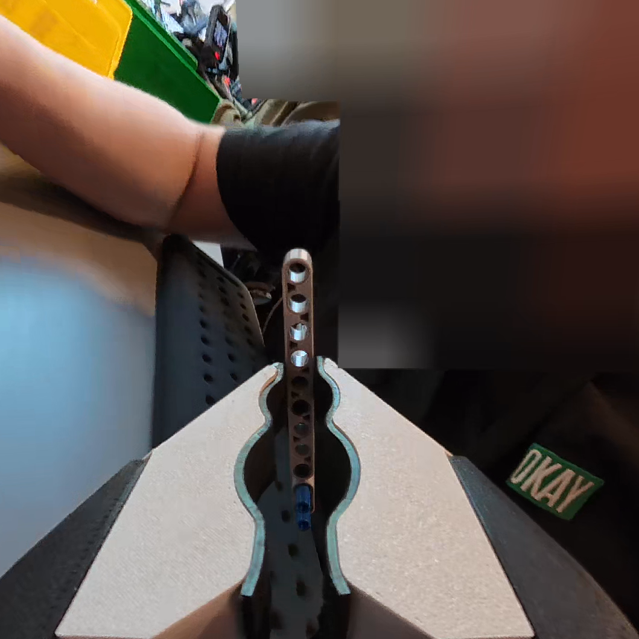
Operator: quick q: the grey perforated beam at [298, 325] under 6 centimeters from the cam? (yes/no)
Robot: No
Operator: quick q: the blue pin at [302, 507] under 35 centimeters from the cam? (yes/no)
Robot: Yes
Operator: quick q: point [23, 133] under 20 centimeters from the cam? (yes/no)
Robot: No
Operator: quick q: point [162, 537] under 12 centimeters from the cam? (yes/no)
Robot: Yes
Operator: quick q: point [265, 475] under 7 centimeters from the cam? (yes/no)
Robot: No
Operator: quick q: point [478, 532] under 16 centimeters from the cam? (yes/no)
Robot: Yes
